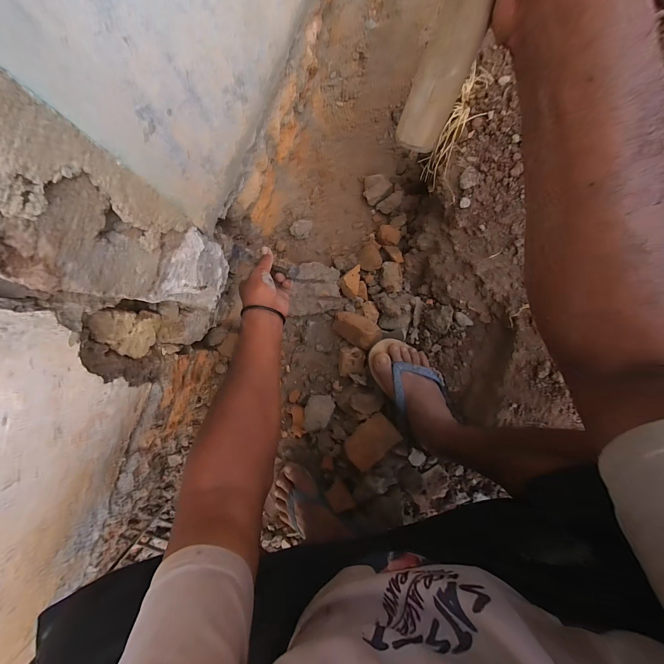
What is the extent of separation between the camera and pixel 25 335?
242 mm

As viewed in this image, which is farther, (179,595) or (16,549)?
(16,549)

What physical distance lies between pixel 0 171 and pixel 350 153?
2.337ft

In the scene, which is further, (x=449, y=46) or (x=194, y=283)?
(x=194, y=283)

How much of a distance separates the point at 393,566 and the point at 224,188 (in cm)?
54.1

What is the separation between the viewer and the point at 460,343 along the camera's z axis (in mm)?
616

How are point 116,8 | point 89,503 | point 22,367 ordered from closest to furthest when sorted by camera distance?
point 116,8, point 22,367, point 89,503

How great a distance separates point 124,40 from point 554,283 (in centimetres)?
37.6

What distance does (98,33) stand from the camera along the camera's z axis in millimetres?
209

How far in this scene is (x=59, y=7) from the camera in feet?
0.598

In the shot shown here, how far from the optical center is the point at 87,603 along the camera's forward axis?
1.077 feet

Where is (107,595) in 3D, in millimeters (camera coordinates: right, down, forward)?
(-251, 295, 336)

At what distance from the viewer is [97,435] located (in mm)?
397

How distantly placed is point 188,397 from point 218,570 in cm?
45.2

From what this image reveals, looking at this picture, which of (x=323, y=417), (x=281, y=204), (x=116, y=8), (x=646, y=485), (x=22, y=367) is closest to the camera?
(x=646, y=485)

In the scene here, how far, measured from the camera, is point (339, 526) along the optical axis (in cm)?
63.1

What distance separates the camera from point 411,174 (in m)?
0.697

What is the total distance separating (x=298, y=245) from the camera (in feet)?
2.315

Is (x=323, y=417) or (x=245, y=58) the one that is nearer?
(x=245, y=58)

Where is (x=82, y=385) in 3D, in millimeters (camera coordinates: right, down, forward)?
(-276, 59, 331)

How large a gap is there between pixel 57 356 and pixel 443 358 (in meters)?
0.603

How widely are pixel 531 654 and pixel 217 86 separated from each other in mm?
560

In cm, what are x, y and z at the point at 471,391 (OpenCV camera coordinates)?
(28.0, 12.0, 60.2)
